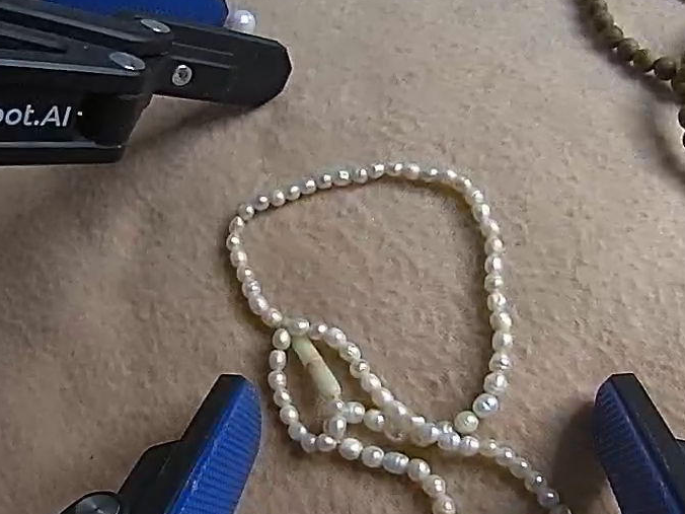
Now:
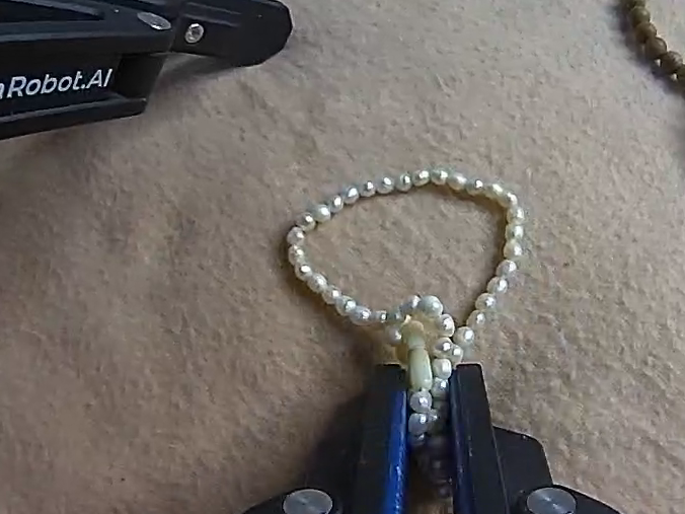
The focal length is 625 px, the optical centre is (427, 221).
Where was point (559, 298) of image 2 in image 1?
[511, 275]
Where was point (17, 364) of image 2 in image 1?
[1, 352]
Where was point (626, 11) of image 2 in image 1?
[584, 3]
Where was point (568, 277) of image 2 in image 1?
[520, 255]
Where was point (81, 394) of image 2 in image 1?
[58, 378]
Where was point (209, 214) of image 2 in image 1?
[178, 208]
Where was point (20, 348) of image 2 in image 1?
[5, 337]
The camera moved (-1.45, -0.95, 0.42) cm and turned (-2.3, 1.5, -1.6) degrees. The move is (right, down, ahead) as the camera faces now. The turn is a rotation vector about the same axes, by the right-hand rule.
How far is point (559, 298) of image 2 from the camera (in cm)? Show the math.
In image 1: (511, 275)
Lens distortion: small
With the camera's turn undone = (511, 275) rotated by (2.3, -1.5, 1.6) degrees = (493, 252)
Disparity in x = 493 - 559 = -66 px
Pixels from centre = 493 - 427 = 66 px
Depth = (focal length · move right - pixels from centre · move ahead) / disparity = (625 · (-1.45) - 66 · 0.42) / (-66) = (-906.25 - 27.72) / (-66) = -933.97 / (-66) = 14.2 cm
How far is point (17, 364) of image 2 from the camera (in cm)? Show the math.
In image 1: (1, 352)
Lens distortion: too large to triangulate
Depth ≈ 12.9 cm
